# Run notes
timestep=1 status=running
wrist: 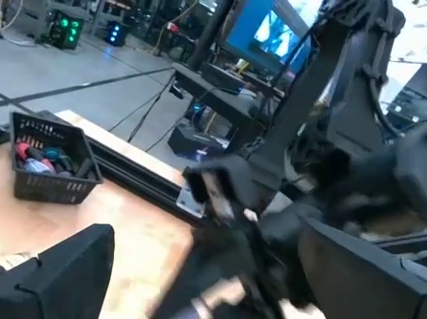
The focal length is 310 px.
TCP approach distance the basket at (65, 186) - 10.7 inches
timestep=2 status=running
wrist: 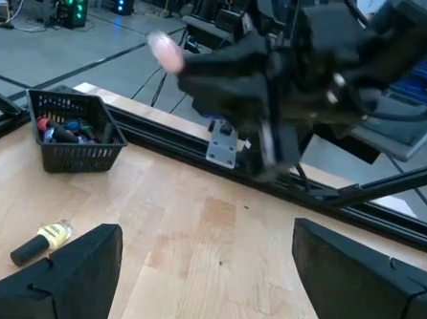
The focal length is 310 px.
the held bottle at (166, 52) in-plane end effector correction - left 0.8 inches and up 2.5 inches
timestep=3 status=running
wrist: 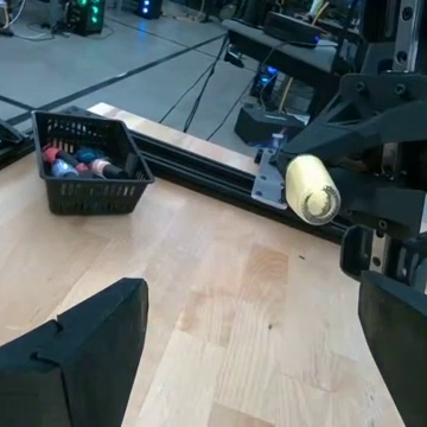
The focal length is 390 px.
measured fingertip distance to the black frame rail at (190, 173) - 16.6 inches
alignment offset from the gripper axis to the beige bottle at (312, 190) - right 1.1 inches and up 0.5 inches
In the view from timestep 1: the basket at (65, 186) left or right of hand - left
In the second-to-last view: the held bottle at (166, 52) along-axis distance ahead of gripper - 7.2 inches
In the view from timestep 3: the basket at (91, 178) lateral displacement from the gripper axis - left 5.7 inches
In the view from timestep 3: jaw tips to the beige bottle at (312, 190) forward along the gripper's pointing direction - 2.2 inches
